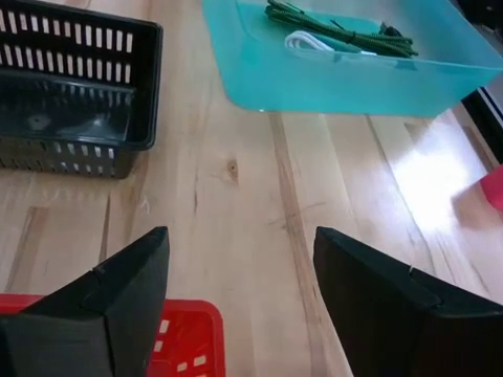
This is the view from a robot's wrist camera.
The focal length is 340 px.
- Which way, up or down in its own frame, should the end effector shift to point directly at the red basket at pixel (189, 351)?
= down
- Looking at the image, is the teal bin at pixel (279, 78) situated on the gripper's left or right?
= right
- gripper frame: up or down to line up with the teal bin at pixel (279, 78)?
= up
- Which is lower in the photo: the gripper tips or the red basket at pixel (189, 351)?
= The red basket at pixel (189, 351).
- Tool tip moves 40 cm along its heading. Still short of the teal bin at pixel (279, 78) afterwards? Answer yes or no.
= No.
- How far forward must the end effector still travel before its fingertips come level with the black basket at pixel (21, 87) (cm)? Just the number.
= 16
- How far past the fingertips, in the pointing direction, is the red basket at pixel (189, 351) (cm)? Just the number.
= 2
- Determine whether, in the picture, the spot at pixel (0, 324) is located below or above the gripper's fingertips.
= Below.
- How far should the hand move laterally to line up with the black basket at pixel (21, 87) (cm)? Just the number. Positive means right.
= -15
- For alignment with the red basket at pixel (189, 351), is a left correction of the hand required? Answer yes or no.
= Yes.
